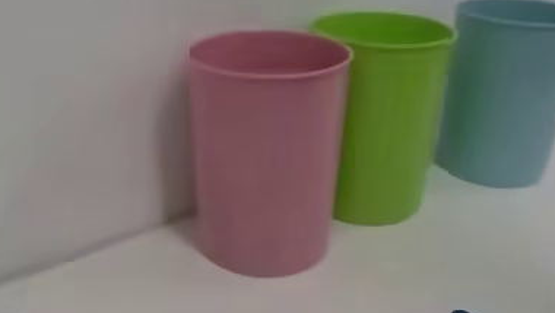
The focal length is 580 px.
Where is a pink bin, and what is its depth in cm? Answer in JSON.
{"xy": [266, 130], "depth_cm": 52.8}
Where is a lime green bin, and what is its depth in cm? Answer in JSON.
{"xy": [397, 75], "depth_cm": 60.7}
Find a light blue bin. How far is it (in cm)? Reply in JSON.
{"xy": [508, 82], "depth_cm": 71.4}
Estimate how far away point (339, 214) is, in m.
0.699
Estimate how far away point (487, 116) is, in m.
0.741
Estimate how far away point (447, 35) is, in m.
0.654
